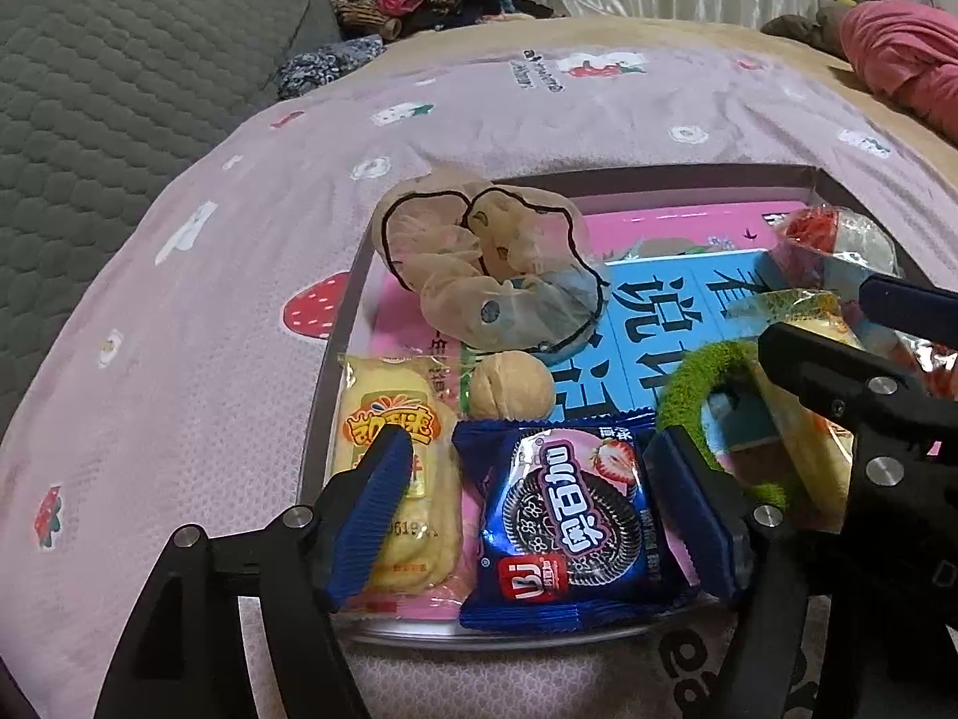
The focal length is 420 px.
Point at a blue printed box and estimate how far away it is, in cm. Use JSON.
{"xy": [667, 316], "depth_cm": 19.5}
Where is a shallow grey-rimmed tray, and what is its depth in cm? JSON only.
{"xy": [338, 330], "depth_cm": 17.3}
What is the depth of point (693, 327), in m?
0.19
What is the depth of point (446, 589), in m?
0.11
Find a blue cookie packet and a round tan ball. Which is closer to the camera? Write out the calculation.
Blue cookie packet: pixel (565, 522), depth ≈ 11.2 cm
Round tan ball: pixel (511, 385), depth ≈ 14.7 cm
Compare the depths: 11.2 < 14.7
Closer to the camera: blue cookie packet
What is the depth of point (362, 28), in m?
1.13
